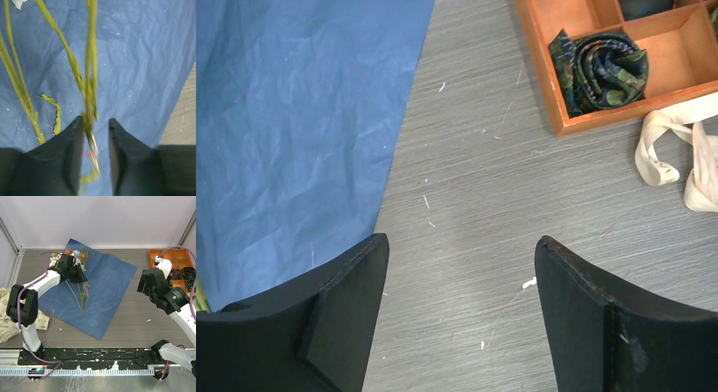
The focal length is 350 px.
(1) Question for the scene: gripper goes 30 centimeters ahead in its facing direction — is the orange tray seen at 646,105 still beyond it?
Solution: No.
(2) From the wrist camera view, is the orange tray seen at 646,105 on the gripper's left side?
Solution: No.
